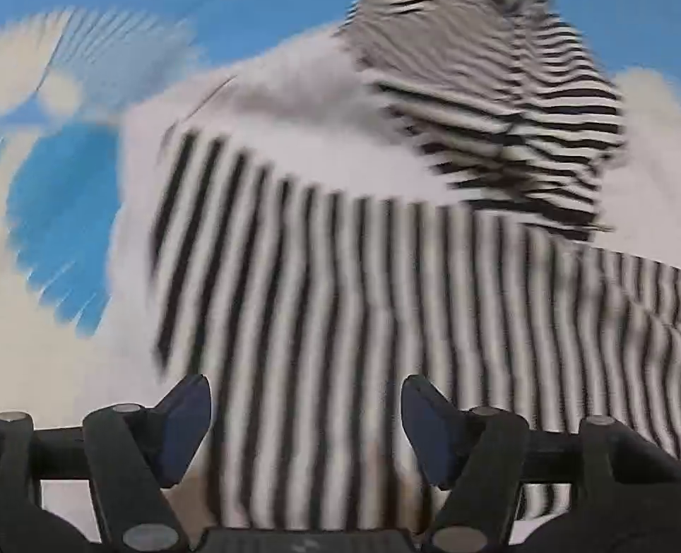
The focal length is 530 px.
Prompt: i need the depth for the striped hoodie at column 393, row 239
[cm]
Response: Approximately 29.0 centimeters

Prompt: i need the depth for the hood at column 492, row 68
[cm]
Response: Approximately 37.7 centimeters

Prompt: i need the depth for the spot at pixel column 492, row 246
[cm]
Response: Approximately 29.9 centimeters

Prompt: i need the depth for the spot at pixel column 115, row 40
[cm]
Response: Approximately 35.3 centimeters

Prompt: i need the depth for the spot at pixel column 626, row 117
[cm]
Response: Approximately 39.3 centimeters

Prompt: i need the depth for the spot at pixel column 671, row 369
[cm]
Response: Approximately 27.2 centimeters

